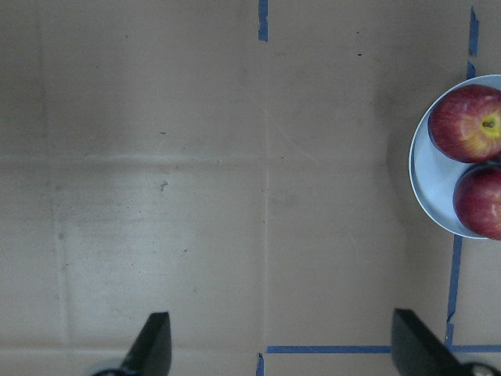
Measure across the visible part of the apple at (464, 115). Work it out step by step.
Real size ≈ 7.5 cm
Endpoints: (464, 86), (464, 162)
Size in the image = 162 − 86 = 76 px
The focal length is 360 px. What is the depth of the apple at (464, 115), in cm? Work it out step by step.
Depth = focal length × real size / size in the image = 360 × 7.5 / 76 = 35.5 cm
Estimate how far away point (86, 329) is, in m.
0.45
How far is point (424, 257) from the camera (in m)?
0.44
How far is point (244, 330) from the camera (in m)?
0.45
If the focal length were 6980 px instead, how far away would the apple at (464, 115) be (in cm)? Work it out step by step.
Depth = focal length × real size / size in the image = 6980 × 7.5 / 76 = 688.8 cm
